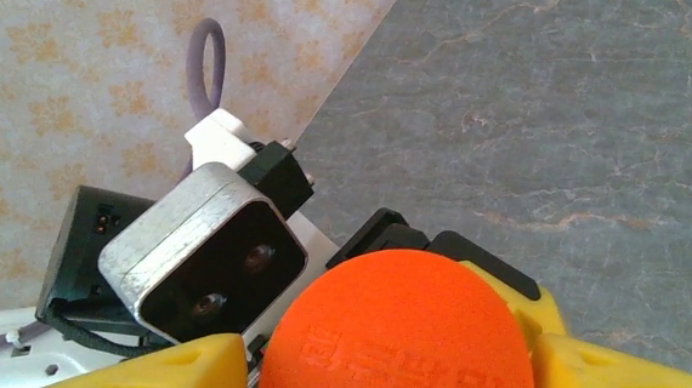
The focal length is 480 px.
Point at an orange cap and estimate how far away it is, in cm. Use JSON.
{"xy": [397, 369], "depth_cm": 8.1}
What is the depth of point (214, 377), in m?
0.08
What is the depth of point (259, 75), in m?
0.76
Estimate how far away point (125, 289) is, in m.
0.11
